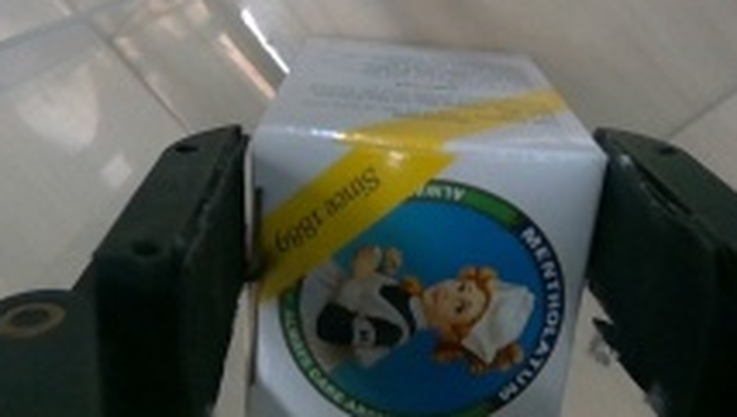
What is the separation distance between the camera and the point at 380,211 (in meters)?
0.08

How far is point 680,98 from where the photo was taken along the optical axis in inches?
6.22

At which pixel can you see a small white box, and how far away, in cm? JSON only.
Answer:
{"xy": [418, 280], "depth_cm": 8.4}

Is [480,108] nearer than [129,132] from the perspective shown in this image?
Yes

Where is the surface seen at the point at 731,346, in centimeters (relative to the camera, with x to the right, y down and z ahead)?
(3.4, 1.3, 7.2)

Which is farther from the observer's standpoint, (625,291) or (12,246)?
(12,246)

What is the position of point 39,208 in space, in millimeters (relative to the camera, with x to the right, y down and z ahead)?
(-75, 0, 169)

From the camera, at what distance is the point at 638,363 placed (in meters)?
0.08

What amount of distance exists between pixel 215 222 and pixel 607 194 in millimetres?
45

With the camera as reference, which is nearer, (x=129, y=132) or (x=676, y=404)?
(x=676, y=404)

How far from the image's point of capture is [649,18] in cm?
15.1

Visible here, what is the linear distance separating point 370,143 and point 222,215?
0.70 inches

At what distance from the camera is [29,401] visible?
57 millimetres

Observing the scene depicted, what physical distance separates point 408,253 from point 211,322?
0.02m

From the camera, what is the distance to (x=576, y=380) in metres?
0.19

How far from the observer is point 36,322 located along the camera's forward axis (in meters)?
0.07

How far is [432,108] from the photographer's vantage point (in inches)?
3.60

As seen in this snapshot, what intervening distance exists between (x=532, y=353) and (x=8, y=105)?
0.13 metres
